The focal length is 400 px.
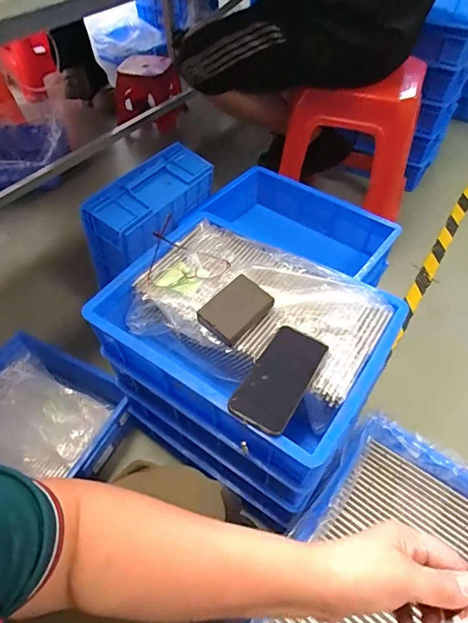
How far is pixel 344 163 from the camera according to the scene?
5.309 feet

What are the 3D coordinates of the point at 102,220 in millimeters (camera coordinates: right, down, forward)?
(-253, -176, 774)

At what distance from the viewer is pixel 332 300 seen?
0.615 m

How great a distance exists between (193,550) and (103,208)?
2.201ft

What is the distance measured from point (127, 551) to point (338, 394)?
0.321m

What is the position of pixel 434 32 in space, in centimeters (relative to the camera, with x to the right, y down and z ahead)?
(54.5, -75.7, 108.8)

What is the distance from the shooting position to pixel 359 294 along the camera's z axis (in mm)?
606

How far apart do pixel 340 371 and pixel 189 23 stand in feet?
7.886

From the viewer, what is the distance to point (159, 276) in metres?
0.652

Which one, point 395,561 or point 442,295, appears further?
point 442,295

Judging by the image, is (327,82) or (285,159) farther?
(327,82)

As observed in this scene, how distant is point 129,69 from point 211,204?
1.224 metres

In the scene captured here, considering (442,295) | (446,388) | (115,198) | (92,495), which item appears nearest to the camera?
(92,495)

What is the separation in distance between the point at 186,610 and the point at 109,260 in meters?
0.689

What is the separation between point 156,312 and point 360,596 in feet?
1.538

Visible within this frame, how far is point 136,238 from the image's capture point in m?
0.825

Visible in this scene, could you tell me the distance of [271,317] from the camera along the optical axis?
61.5cm

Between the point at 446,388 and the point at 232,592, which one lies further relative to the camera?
the point at 446,388

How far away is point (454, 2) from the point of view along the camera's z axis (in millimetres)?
1062

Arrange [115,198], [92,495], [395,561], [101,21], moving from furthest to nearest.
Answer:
[101,21] → [115,198] → [92,495] → [395,561]

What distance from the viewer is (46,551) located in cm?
27.4

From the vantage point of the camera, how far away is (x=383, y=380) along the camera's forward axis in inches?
39.29

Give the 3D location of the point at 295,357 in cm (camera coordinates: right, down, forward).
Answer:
(8.2, 6.1, 54.0)
